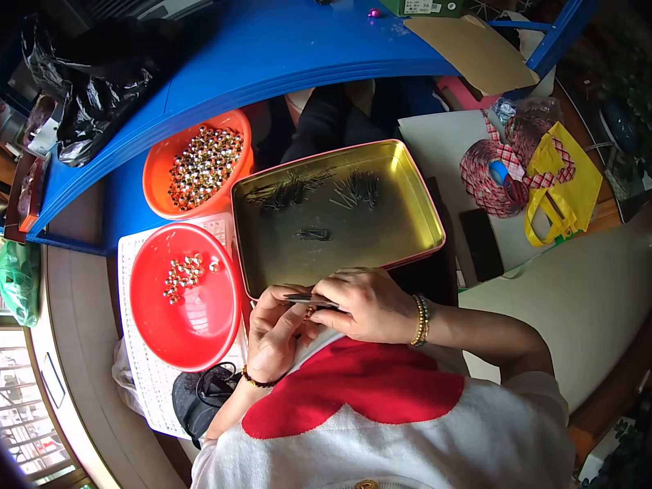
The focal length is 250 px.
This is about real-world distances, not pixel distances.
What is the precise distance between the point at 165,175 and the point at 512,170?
0.97 m

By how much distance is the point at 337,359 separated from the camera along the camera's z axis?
24.9 cm

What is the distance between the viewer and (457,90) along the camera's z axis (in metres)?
0.98

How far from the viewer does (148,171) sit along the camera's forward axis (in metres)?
0.58

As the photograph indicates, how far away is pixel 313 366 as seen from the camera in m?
0.25

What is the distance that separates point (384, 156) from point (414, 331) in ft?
1.06

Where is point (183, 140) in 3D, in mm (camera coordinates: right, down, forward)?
(-482, -347, 688)

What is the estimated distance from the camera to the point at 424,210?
39.4 cm

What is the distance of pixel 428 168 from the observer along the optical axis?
0.55 metres

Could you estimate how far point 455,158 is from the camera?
55.0cm

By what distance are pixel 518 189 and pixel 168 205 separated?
0.93m

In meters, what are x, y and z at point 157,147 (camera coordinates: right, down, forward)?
(-0.525, -0.302, 0.607)

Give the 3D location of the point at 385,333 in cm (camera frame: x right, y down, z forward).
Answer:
(5.8, 8.7, 22.9)

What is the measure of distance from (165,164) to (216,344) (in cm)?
56.1

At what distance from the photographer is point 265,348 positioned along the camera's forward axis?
24.3cm

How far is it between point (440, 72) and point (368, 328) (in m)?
0.54

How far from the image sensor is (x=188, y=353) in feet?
1.51

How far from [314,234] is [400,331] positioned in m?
0.22
